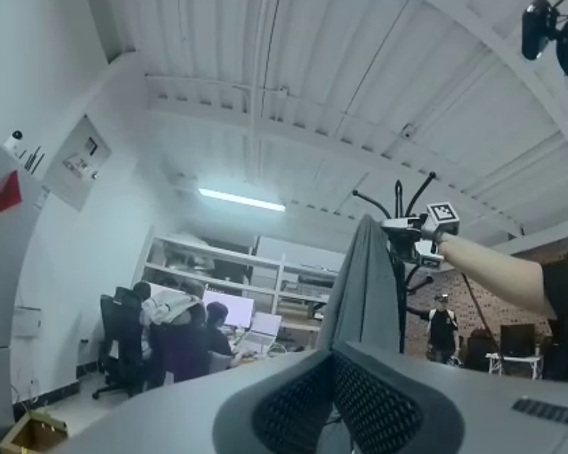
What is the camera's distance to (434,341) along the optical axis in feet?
6.825

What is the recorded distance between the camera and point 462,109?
3.739 ft

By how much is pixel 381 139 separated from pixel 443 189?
990 millimetres

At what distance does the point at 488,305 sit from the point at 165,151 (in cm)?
549.4

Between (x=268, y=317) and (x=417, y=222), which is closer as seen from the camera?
(x=417, y=222)

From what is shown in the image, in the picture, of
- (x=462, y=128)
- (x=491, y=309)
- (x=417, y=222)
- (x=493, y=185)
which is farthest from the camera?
(x=491, y=309)

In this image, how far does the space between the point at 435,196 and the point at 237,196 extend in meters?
2.444

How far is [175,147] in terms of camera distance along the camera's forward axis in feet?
8.346

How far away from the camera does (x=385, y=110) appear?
1463 millimetres

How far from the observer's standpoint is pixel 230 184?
10.308 ft

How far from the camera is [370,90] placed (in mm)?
1351

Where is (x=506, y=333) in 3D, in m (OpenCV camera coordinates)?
(3.181, 1.540, 1.632)

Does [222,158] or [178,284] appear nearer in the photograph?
[222,158]

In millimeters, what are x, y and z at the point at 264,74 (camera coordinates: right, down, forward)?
(-202, -1210, 1474)

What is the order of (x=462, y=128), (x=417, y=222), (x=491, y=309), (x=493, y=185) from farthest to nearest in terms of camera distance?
1. (x=491, y=309)
2. (x=493, y=185)
3. (x=462, y=128)
4. (x=417, y=222)

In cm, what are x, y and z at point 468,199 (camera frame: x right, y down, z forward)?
(223.7, -41.1, 189.3)

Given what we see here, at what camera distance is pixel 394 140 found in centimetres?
169.7

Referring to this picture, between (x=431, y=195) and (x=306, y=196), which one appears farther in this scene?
(x=306, y=196)

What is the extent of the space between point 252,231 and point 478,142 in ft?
11.285

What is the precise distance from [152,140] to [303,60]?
77.24 inches

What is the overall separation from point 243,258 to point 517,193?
3.746 meters

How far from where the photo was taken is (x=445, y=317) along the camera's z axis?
2.116 meters

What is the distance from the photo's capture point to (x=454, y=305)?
9.495 feet
